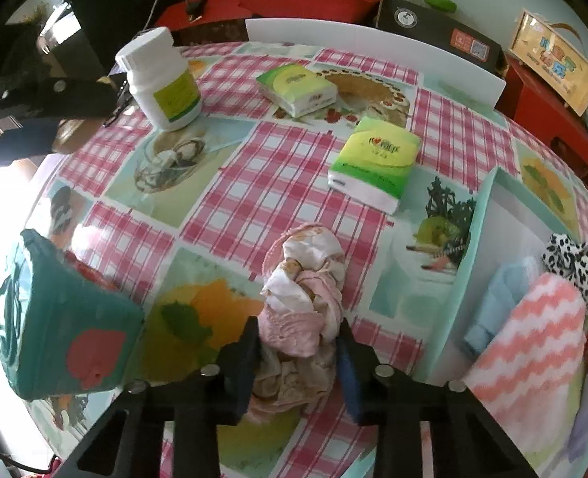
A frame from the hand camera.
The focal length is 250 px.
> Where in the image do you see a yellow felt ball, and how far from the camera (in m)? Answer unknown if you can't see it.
unknown
> Tell me which of the spot at pixel x=137, y=316 and the spot at pixel x=275, y=319 is more distant from the lens.
The spot at pixel x=137, y=316.
> Does this frame include the crumpled pink cloth?
Yes.
